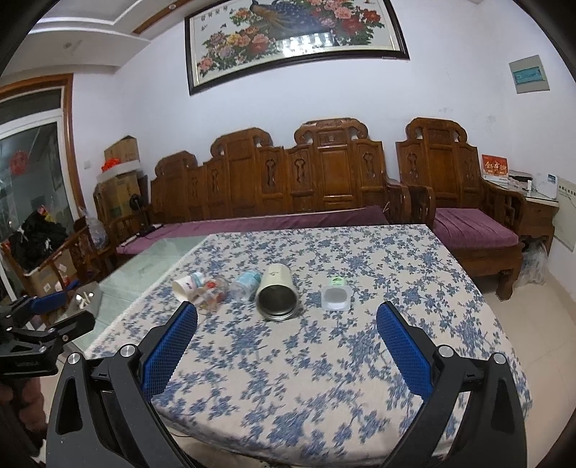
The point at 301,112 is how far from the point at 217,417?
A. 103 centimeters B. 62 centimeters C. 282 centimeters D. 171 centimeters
D
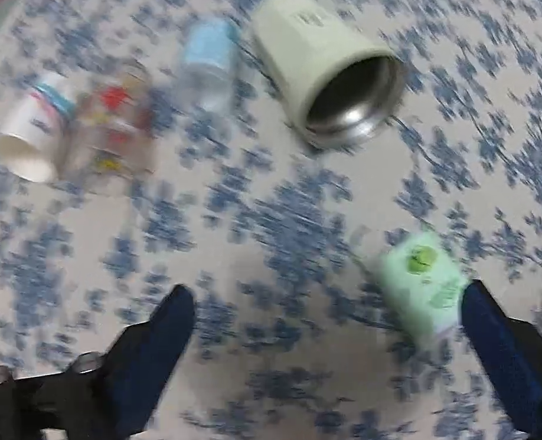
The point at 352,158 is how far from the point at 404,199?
5 centimeters.
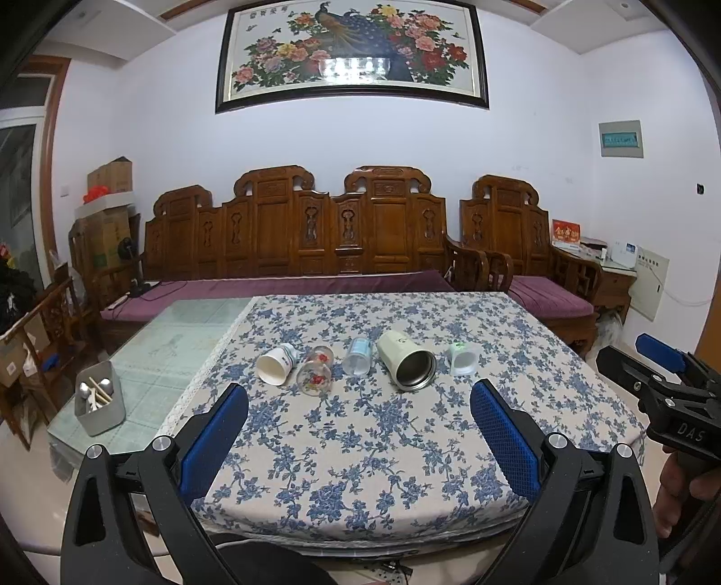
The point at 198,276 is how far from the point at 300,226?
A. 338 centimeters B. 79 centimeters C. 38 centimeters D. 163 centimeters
B
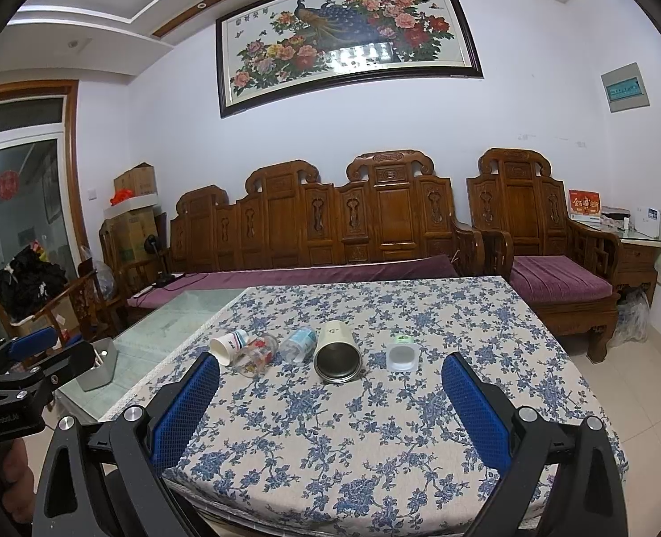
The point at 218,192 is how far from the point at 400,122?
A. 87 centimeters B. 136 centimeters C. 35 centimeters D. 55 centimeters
B
